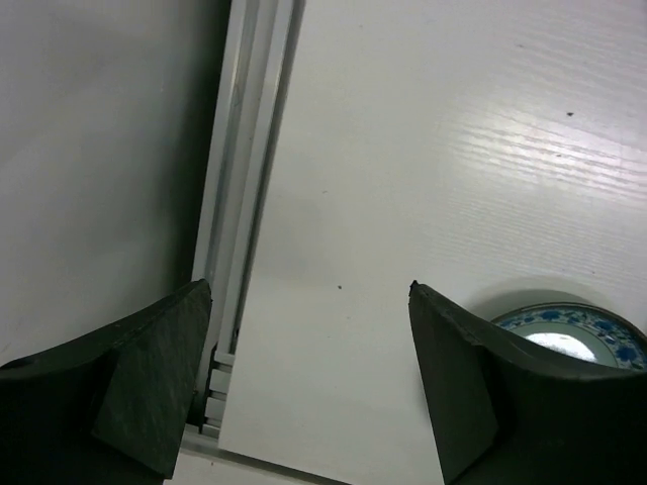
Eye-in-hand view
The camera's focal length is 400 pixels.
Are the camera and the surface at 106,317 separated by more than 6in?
yep
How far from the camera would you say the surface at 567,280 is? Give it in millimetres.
Depth: 261mm.
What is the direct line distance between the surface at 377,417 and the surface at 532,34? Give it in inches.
About 11.0in apart.
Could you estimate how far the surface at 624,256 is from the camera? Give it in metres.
Somewhere near 0.253m.
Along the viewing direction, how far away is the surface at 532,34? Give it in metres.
Roughly 0.222m.
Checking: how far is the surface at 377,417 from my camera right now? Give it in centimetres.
It's 30.7cm away.
